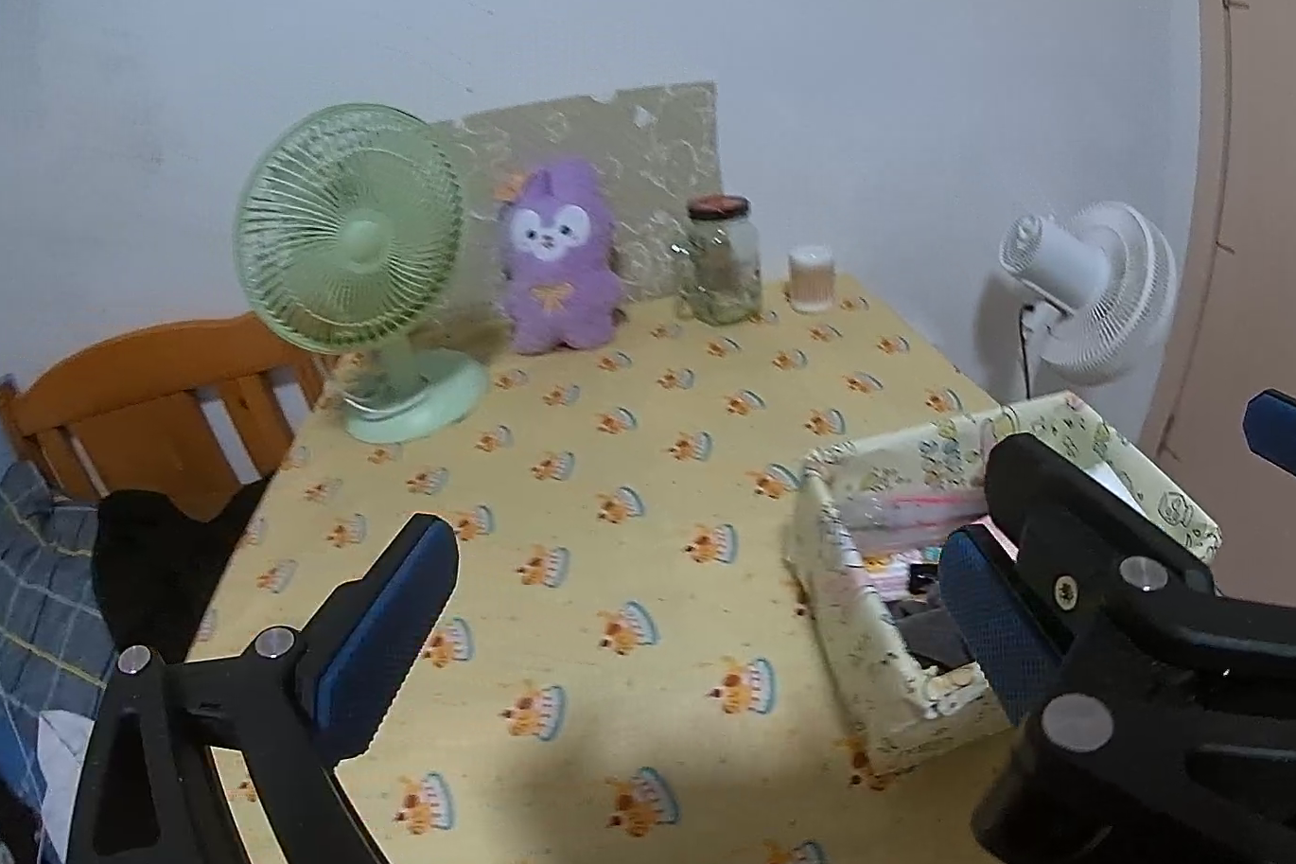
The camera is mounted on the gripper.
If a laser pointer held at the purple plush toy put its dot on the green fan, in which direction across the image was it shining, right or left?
left
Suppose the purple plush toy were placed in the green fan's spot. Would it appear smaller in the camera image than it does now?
no
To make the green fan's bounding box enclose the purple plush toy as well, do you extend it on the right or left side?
right
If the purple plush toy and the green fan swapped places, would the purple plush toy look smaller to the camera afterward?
no
